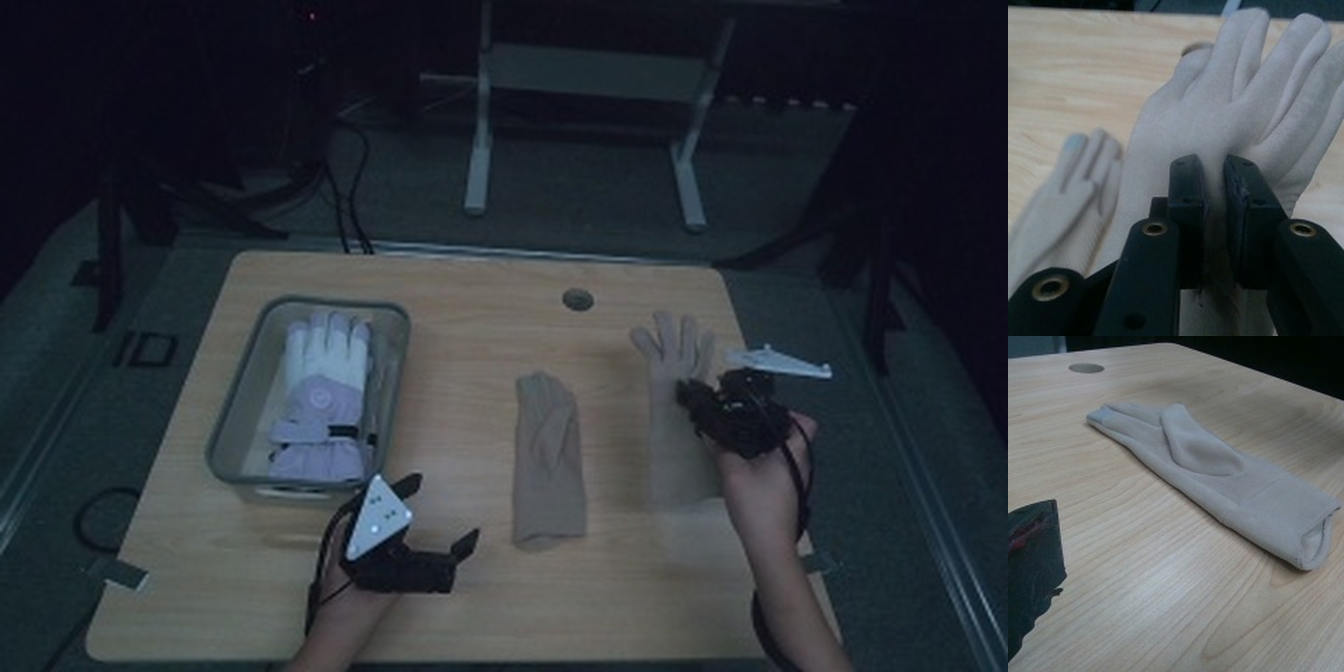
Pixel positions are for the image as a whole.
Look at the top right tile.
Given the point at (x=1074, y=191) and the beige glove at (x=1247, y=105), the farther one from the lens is the point at (x=1074, y=191).
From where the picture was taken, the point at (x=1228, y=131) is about 10 cm away.
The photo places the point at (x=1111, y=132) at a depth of 32 cm.
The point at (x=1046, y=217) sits 27 cm from the camera.
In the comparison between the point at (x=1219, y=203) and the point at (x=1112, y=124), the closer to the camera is the point at (x=1219, y=203).
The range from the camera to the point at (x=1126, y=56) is 40 cm.
